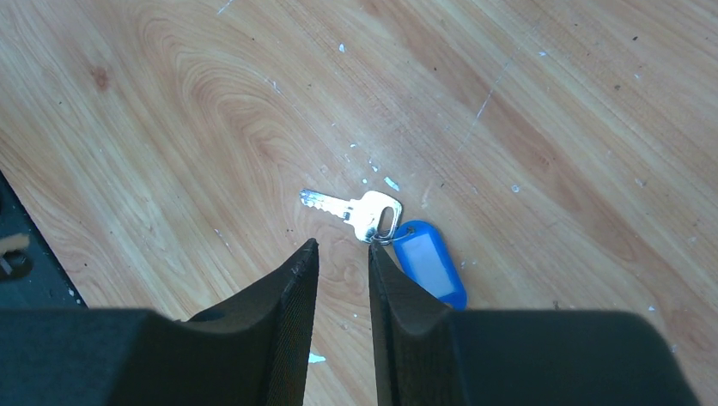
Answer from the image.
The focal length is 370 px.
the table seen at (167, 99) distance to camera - 21.3 centimeters
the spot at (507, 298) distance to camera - 16.2 centimeters
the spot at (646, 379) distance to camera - 3.0 centimeters
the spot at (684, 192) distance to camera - 13.9 centimeters
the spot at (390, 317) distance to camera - 7.2 centimeters
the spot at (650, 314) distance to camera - 14.5 centimeters
